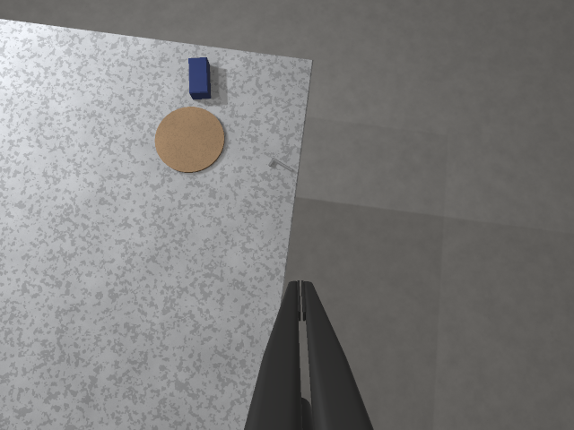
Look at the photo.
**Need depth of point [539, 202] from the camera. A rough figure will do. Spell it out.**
one hundred seventeen centimetres

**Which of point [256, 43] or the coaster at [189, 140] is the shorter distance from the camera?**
the coaster at [189, 140]

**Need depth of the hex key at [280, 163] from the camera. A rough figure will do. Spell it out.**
forty centimetres

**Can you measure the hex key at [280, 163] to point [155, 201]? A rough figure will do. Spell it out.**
eighteen centimetres

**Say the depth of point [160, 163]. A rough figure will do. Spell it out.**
forty centimetres

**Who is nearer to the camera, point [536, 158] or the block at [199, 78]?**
the block at [199, 78]

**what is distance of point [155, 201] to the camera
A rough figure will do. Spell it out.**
thirty-nine centimetres

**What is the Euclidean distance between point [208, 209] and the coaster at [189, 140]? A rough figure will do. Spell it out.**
ten centimetres

